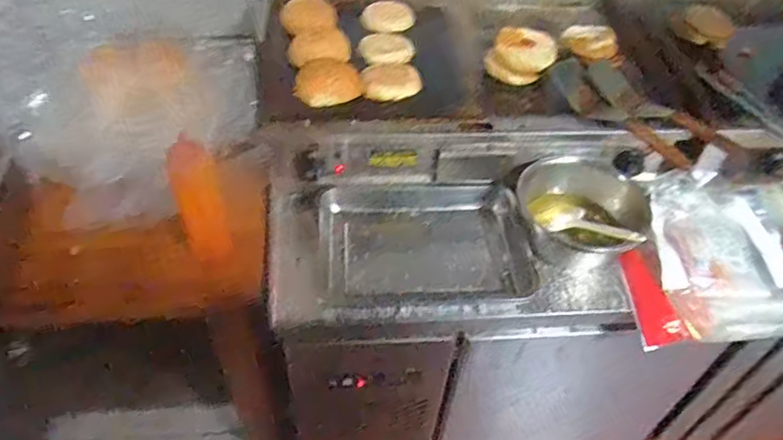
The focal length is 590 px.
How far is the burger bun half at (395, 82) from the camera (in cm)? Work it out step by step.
Endpoints: (361, 83), (422, 80)
Real size ≈ 10.9 cm
Apparent size = sqrt((422 - 361)^2 + (83 - 80)^2) = 61 px
Distance from the camera = focal length * real size / apparent size = 590 * 10.9 / 61 = 105.4 cm
